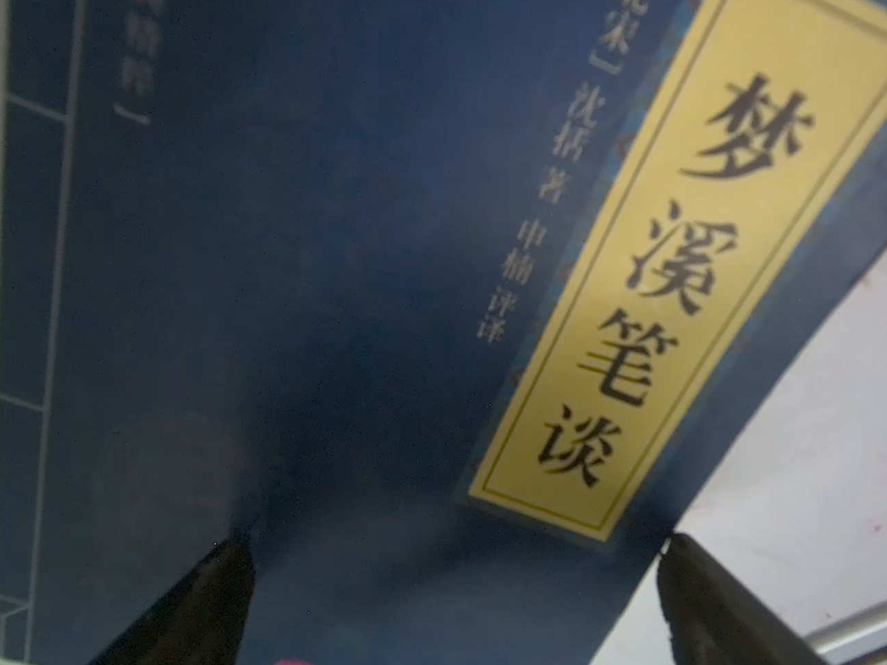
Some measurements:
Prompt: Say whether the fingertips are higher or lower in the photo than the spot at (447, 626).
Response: higher

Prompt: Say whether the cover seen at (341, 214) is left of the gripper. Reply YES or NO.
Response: YES

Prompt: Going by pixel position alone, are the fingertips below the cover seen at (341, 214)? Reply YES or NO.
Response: YES

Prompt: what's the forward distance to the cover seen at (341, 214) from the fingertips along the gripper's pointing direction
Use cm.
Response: 1.4 cm

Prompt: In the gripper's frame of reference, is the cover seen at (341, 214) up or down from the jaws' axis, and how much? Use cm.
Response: 6.5 cm up

